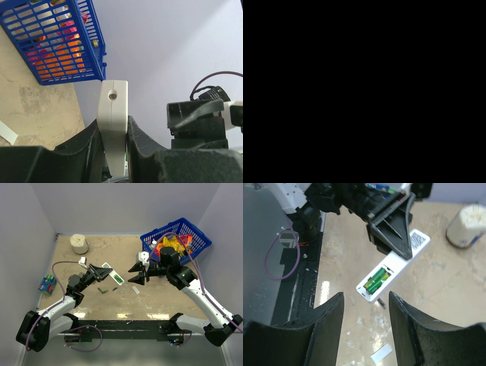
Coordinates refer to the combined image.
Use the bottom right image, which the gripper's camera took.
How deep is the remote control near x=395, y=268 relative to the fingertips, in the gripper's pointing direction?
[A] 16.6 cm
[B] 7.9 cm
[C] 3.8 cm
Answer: B
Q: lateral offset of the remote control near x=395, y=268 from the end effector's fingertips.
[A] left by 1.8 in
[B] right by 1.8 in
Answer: B
